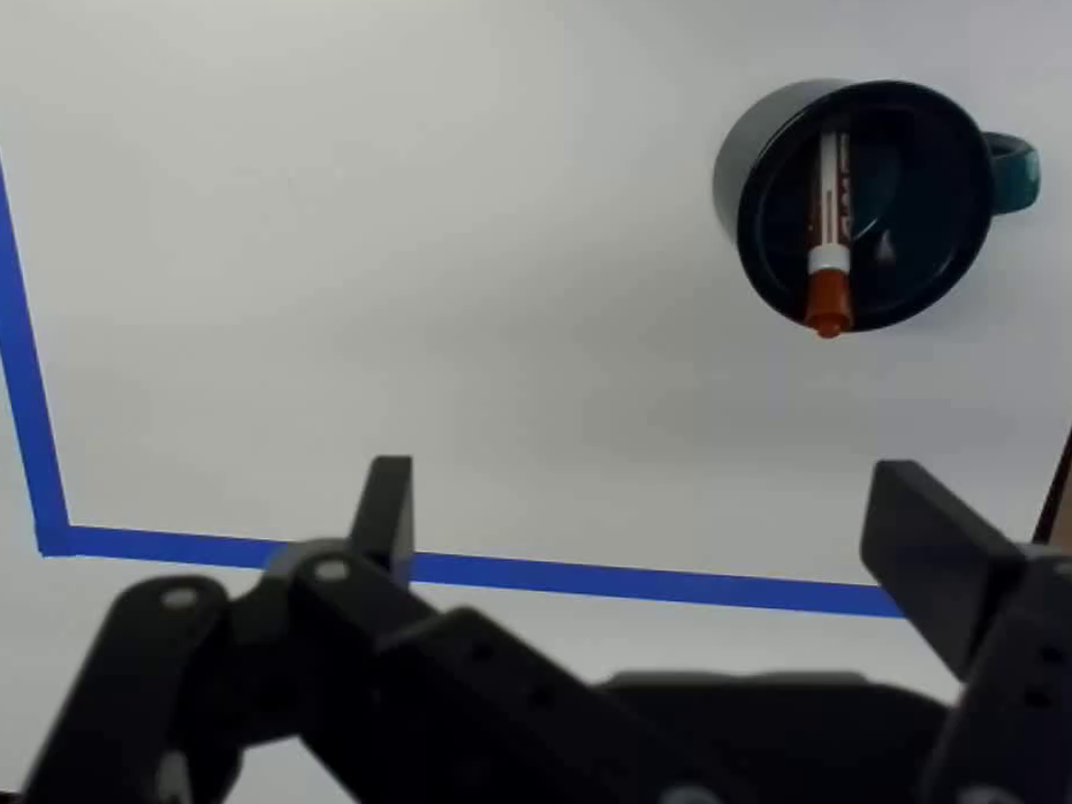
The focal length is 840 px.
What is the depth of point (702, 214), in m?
0.446
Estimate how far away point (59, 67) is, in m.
0.441
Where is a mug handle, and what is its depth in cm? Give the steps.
Location: (1012, 173)
Edge pixels: (1010, 135), (1020, 211)
Span in pixels = sqrt((1020 - 1010)^2 + (211 - 135)^2) = 77 px
Real span ≈ 3.4 cm
Depth = focal length * real span / span in pixels = 840 * 3.4 / 77 = 37.1 cm
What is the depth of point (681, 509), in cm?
52.3
